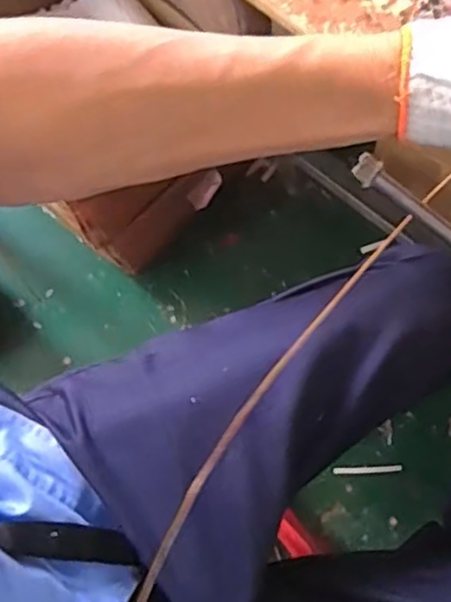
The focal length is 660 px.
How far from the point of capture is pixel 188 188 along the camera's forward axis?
3.668 ft

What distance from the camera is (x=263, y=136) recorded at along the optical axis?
0.301m

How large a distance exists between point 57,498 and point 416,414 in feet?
2.465

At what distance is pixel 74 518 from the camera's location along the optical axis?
483mm

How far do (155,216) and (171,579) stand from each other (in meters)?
0.748

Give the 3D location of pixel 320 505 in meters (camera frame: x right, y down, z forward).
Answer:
(0.160, 0.332, 1.074)

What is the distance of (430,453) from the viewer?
1080 millimetres

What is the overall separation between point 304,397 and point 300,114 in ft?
0.833

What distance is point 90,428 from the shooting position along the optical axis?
0.517m

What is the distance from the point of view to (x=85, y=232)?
3.196 ft

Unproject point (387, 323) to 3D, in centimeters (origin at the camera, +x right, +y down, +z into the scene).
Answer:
(12.6, 1.7, 49.5)

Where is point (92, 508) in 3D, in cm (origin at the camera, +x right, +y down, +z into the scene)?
(-9.3, 15.0, 49.8)

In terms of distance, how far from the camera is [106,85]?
289 millimetres

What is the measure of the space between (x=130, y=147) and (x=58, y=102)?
34 millimetres

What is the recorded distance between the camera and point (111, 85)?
11.37 inches

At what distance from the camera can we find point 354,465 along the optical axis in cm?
108.3

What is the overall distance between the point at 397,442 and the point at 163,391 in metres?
0.688
